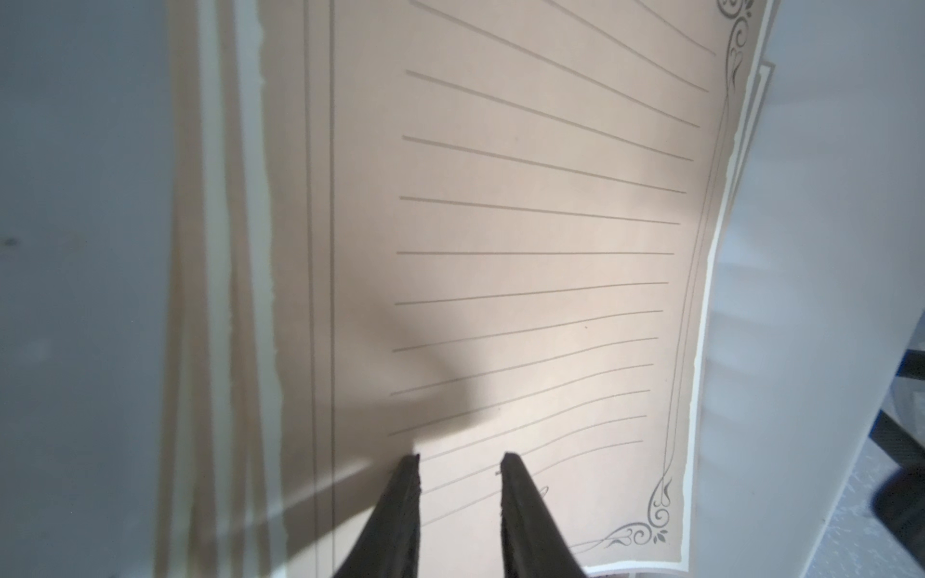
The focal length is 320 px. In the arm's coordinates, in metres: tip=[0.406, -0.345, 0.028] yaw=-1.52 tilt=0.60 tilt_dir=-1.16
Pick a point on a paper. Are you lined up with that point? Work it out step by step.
Paper: at (454, 175)
Spot straight below the gripper: (451, 458)
Error right in the picture ≈ 0.002 m
Error up in the picture ≈ 0.077 m
Picture right, in the arm's axes = (cos(yaw), sin(yaw)) = (cos(-1.52), sin(-1.52)) = (0.051, -0.999)
Picture up, in the arm's axes = (-sin(yaw), cos(yaw)) = (0.999, 0.051)
Move = error right × picture right + error up × picture up = 0.002 × (0.051, -0.999) + 0.077 × (0.999, 0.051) = (0.077, 0.002) m
Goal = tip + move = (0.406, -0.345) + (0.077, 0.002) = (0.483, -0.343) m
Length of the move = √(0.077² + 0.002²) = 0.077 m
Lined up (within 0.02 m)? 0.077 ≥ 0.02, so no
